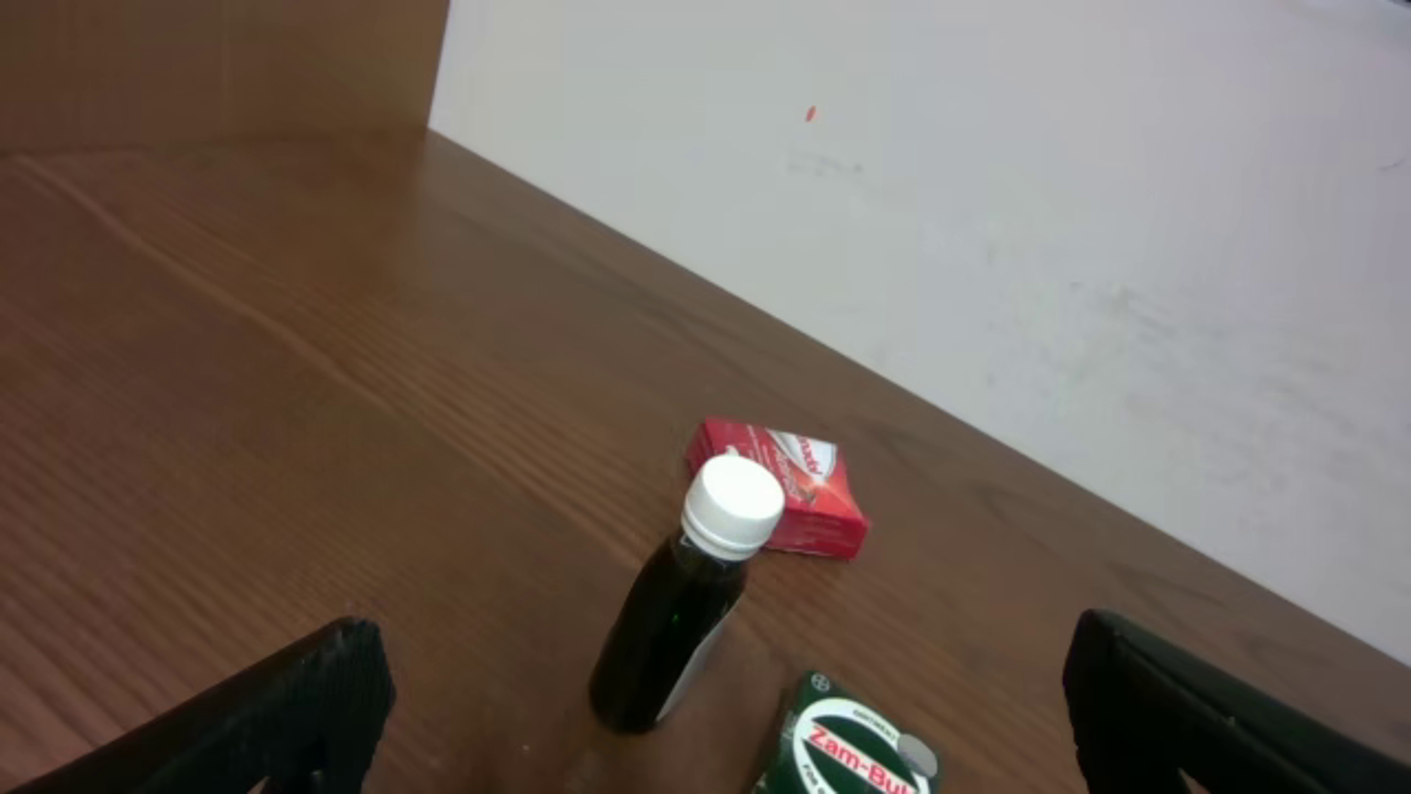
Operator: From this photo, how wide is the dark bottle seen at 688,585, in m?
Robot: 0.031 m
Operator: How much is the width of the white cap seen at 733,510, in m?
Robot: 0.029 m
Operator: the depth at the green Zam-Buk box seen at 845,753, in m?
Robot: 0.263 m
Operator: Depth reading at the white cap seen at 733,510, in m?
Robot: 0.217 m
